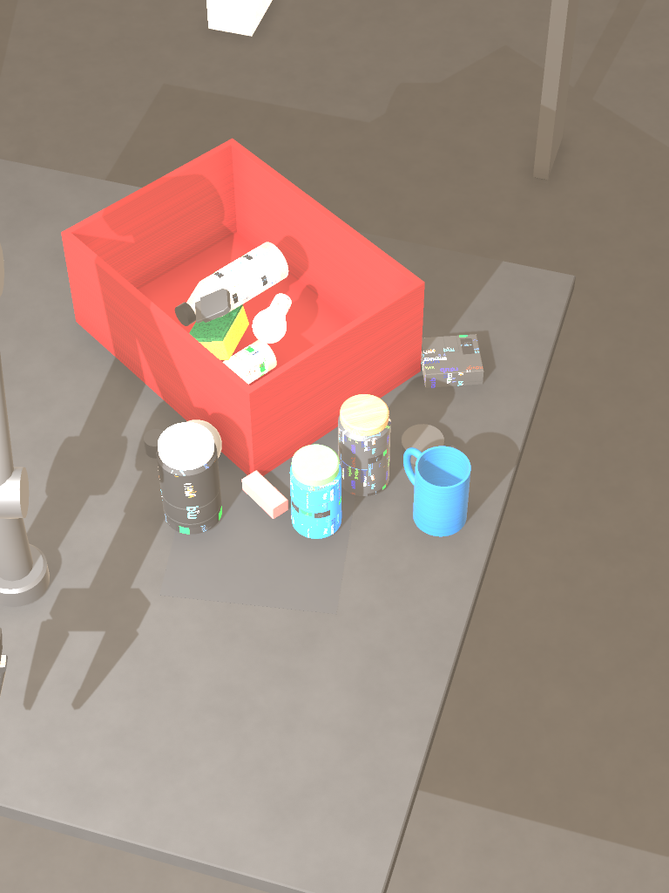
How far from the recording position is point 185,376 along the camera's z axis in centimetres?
223.7

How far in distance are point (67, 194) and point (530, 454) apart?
1142 millimetres

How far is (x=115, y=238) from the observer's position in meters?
2.377

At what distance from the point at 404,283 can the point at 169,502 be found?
433mm

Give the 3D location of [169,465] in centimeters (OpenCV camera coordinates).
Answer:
(-20.2, 2.3, 208.6)

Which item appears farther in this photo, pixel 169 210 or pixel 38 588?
pixel 169 210

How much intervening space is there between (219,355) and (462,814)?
0.959 m

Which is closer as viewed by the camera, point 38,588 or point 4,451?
point 4,451

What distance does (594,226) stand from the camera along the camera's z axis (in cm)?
376.8

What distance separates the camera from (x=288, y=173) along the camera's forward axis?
12.764ft

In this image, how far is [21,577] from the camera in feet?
6.864

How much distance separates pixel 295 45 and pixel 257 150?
412 mm

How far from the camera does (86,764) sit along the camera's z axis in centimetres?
196.3

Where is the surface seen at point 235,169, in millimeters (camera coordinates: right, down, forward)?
(-143, -399, 2458)

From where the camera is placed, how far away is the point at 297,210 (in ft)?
7.814

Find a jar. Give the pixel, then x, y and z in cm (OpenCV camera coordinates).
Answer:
[364,445], at (3.8, -0.2, 213.8)

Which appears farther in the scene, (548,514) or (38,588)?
(548,514)

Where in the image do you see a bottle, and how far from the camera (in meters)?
(239, 280), 2.317 meters

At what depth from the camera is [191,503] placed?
6.983 ft
